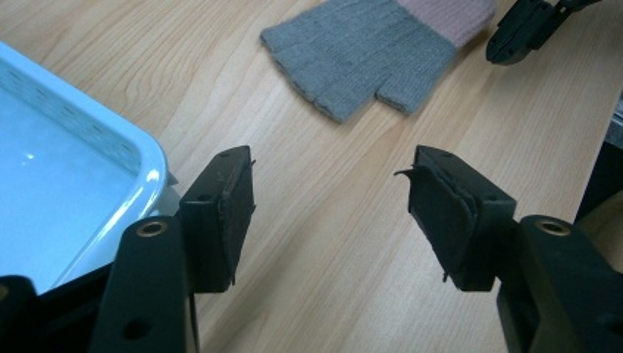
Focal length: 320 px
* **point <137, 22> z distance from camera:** 23.2 centimetres
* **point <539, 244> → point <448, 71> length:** 19.7 centimetres
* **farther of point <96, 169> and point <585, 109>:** point <585, 109>
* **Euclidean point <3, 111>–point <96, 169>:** 7.5 centimetres
